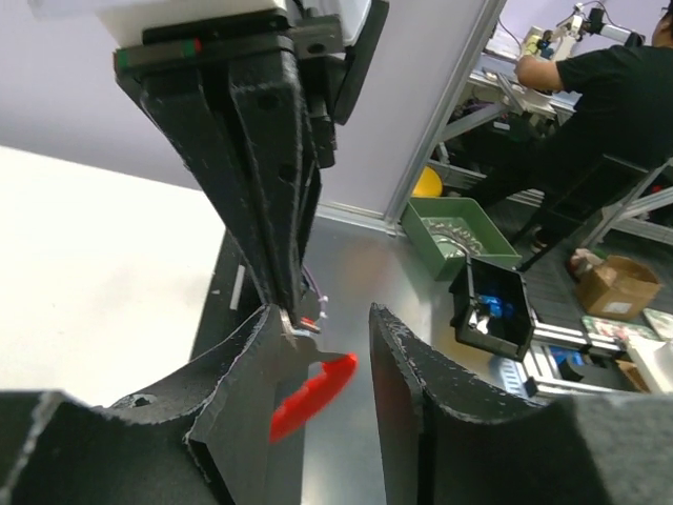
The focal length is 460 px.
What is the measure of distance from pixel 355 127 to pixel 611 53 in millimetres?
1250

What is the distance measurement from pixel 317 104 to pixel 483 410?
0.162 metres

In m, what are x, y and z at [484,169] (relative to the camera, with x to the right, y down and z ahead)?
(0.852, -0.476, 2.640)

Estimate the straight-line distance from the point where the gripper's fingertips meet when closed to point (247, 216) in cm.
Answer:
6.2

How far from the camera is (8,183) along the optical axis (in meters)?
0.764

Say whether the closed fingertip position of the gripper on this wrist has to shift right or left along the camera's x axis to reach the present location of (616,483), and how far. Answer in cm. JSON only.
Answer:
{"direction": "right", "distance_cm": 2.1}

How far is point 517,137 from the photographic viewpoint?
98.01 inches

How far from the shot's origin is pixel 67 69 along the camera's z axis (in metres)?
0.802

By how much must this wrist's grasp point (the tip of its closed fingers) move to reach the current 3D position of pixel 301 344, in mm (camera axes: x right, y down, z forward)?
(-14, 25, 72)

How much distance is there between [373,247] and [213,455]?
0.862 metres

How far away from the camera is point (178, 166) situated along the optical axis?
36.28 inches

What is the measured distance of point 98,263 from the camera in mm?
696

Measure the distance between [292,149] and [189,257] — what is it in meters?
0.634

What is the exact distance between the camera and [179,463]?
5.0 cm

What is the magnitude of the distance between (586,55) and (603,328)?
1.439 meters

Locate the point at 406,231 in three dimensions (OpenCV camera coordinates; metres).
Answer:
(0.150, -0.044, 0.982)

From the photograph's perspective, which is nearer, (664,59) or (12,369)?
(12,369)

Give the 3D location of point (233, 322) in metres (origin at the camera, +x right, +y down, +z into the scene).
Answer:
(-0.156, 0.106, 0.693)

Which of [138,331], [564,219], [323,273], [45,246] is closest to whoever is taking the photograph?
[138,331]

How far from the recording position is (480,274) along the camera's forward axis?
0.882 metres

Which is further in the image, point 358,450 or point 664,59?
point 664,59

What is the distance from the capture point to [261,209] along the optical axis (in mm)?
188

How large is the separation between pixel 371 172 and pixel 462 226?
27.5 cm

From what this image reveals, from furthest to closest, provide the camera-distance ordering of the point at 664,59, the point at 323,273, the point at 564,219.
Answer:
the point at 564,219 → the point at 664,59 → the point at 323,273

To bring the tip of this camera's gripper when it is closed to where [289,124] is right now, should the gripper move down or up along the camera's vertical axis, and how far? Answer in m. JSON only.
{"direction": "up", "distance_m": 0.065}

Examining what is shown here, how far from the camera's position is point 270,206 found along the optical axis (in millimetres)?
186

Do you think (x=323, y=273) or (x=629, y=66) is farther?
(x=629, y=66)
